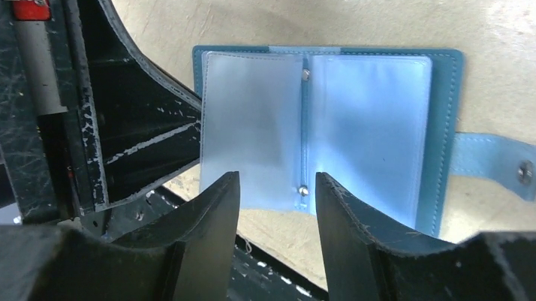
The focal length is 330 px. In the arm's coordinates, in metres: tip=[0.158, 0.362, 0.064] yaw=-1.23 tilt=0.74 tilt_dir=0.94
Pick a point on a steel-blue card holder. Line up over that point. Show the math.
Steel-blue card holder: at (487, 156)
Spot straight below the gripper: (313, 155)
Offset right in the picture ≈ 0.086 m
Offset up in the picture ≈ 0.009 m
Picture right, in the arm's axes = (cos(yaw), sin(yaw)) = (cos(-1.23), sin(-1.23)) = (0.334, -0.942)
Picture up, in the arm's axes = (-sin(yaw), cos(yaw)) = (0.942, 0.334)
Move = offset right × picture right + offset up × picture up = 0.086 × (0.334, -0.942) + 0.009 × (0.942, 0.334) = (0.037, -0.078) m
Goal = tip + move = (0.158, 0.362) + (0.037, -0.078) = (0.195, 0.284) m
Length of the move = √(0.037² + (-0.078)²) = 0.086 m
Already lined up (within 0.02 m)? 0.086 ≥ 0.02, so no
